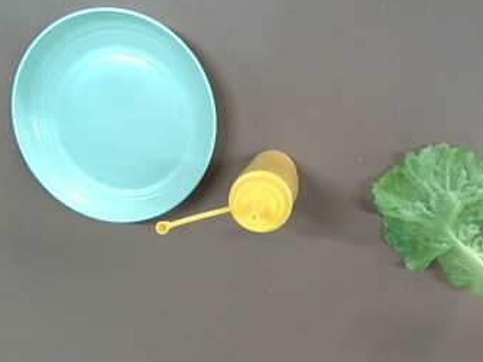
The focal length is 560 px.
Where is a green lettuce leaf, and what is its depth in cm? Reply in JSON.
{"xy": [436, 206], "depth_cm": 53.3}
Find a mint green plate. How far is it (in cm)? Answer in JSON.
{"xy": [112, 103], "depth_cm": 54.2}
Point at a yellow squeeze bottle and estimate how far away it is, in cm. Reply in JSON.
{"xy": [262, 194], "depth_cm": 41.0}
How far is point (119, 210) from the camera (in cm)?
55.5
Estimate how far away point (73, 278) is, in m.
0.599
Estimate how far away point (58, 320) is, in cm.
61.2
